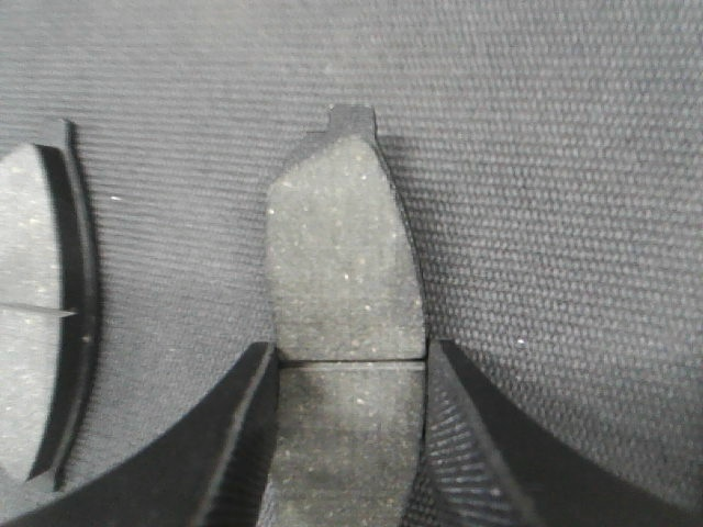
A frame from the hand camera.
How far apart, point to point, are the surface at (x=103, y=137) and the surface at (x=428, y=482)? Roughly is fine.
Around 129 millimetres.

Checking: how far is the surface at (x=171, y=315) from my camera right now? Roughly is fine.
Around 156 millimetres.

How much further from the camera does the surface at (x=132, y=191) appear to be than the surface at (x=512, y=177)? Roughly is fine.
Around 35 millimetres.

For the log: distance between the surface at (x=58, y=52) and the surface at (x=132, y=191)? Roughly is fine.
Around 50 millimetres.

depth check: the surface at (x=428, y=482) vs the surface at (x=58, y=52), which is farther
The surface at (x=58, y=52).

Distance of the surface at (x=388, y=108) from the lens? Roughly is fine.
Around 132 millimetres.

